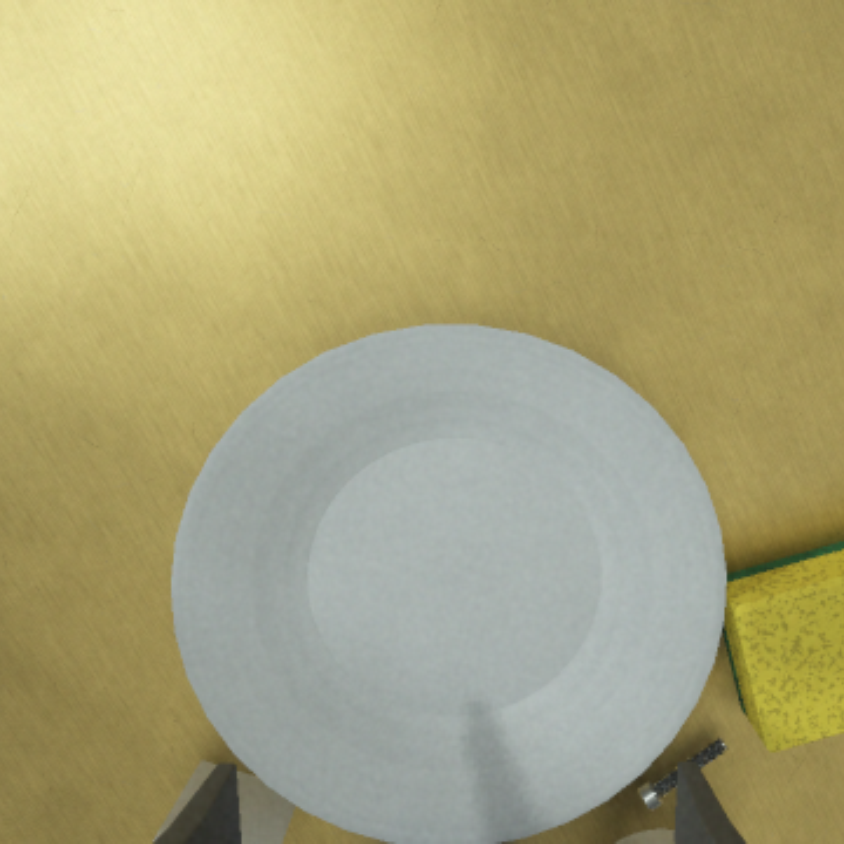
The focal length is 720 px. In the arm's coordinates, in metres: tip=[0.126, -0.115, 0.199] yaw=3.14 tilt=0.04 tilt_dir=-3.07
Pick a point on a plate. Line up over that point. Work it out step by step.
Plate: at (448, 584)
Where the gripper would land: (467, 592)
Gap right in the picture ≈ -0.007 m
Gap up in the picture ≈ 0.003 m
Picture right, in the arm's axes = (cos(yaw), sin(yaw)) = (cos(3.14), sin(3.14)) = (-1.000, 0.002)
Picture up, in the arm's axes = (-sin(yaw), cos(yaw)) = (-0.002, -1.000)
Move = gap right * picture right + gap up * picture up = -0.007 * (-1.000, 0.002) + 0.003 * (-0.002, -1.000) = (0.007, -0.003) m
Target = tip + move = (0.126, -0.115) + (0.007, -0.003) = (0.133, -0.118) m
Length of the move = sqrt(0.007^2 + (-0.003)^2) = 0.008 m
Lined up before moving (within 0.02 m)? 0.008 < 0.02, so yes
